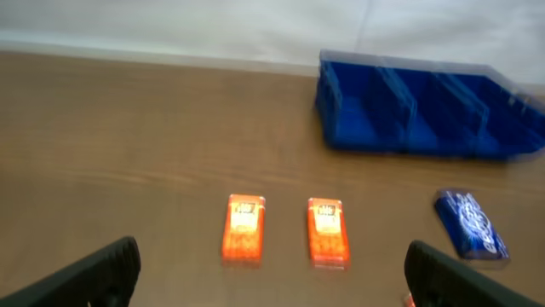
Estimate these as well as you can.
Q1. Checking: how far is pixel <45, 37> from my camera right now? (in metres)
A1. 0.543 m

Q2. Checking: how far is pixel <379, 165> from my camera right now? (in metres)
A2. 0.377 m

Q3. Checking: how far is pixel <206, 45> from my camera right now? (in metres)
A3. 0.558 m

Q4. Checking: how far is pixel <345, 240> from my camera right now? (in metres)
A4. 0.272 m

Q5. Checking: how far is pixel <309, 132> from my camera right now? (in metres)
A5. 0.419 m

